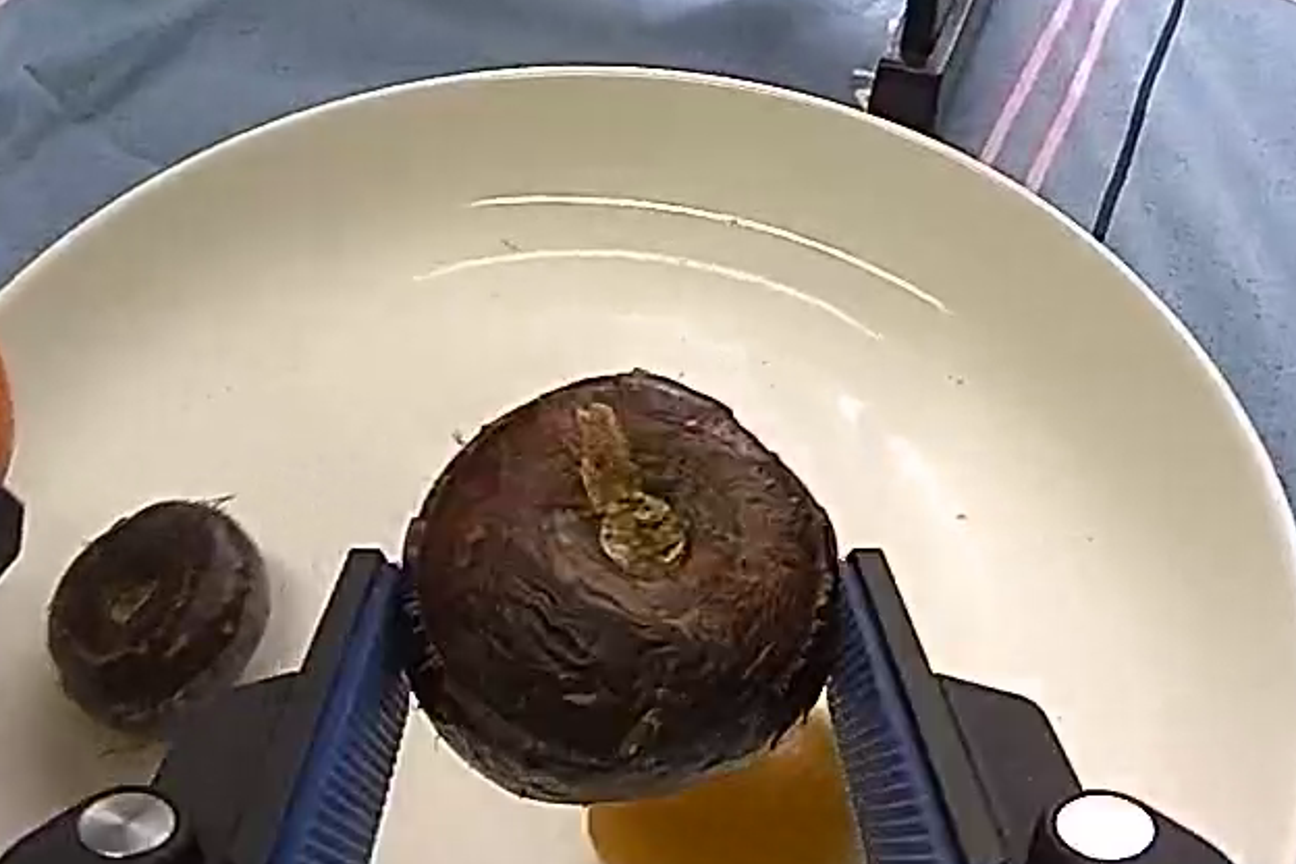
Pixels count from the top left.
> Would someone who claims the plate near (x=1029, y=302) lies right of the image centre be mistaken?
No.
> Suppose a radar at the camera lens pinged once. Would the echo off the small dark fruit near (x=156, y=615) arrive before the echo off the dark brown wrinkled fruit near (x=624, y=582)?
No.
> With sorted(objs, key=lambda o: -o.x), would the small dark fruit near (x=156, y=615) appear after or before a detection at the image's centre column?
After.
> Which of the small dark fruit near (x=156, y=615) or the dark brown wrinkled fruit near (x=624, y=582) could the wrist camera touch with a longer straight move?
The small dark fruit.
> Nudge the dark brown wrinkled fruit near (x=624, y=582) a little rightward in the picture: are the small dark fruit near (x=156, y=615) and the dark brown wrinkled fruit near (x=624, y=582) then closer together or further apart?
Further apart.
